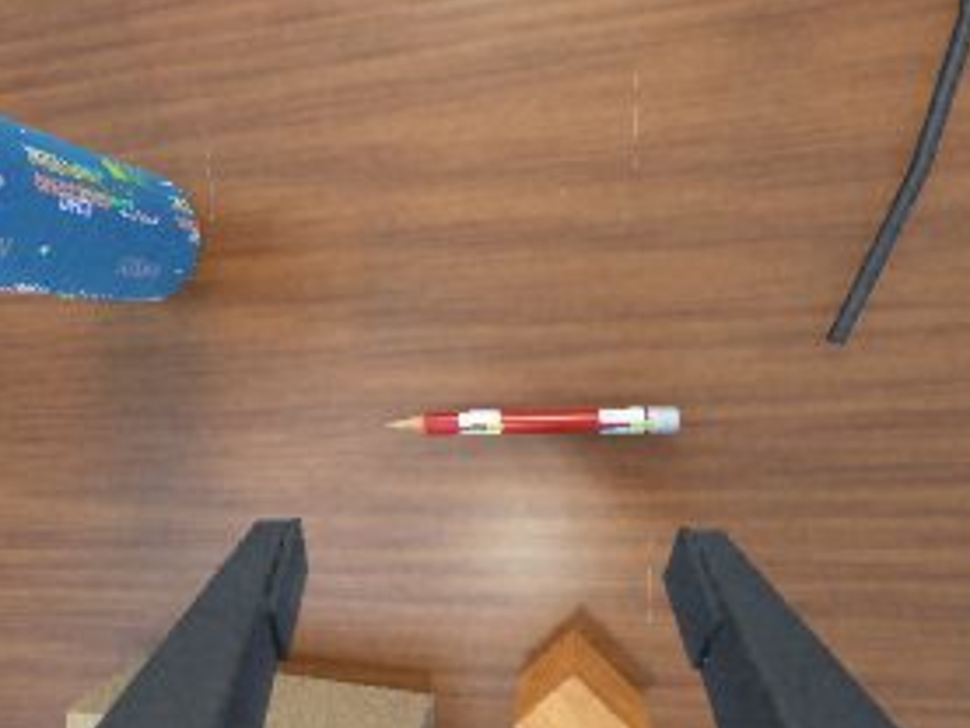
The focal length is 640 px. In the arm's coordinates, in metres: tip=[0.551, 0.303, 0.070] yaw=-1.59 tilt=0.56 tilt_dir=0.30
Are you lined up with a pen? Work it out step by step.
Pen: at (544, 421)
Where the gripper would land: (528, 446)
Offset right in the image: about 0.007 m
Offset up in the image: about 0.012 m
Image right, in the arm's axes = (cos(yaw), sin(yaw)) = (cos(-1.59), sin(-1.59)) = (-0.019, -1.000)
Image up, in the arm's axes = (-sin(yaw), cos(yaw)) = (1.000, -0.019)
Move = offset right * image right + offset up * image up = 0.007 * (-0.019, -1.000) + 0.012 * (1.000, -0.019) = (0.012, -0.007) m
New position = tip + move = (0.551, 0.303) + (0.012, -0.007) = (0.563, 0.296) m
Length of the move = sqrt(0.012^2 + (-0.007)^2) = 0.014 m
Lined up (within 0.02 m)? 0.014 < 0.02, so yes
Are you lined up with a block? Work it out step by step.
Block: at (583, 719)
Where the gripper would land: (528, 446)
Offset right in the image: about 0.026 m
Offset up in the image: about -0.089 m
Image right, in the arm's axes = (cos(yaw), sin(yaw)) = (cos(-1.59), sin(-1.59)) = (-0.019, -1.000)
Image up, in the arm's axes = (-sin(yaw), cos(yaw)) = (1.000, -0.019)
Move = offset right * image right + offset up * image up = 0.026 * (-0.019, -1.000) + (-0.089) * (1.000, -0.019) = (-0.089, -0.024) m
New position = tip + move = (0.551, 0.303) + (-0.089, -0.024) = (0.462, 0.279) m
Length of the move = sqrt((-0.089)^2 + (-0.024)^2) = 0.092 m
Lined up (within 0.02 m)? 0.092 >= 0.02, so no
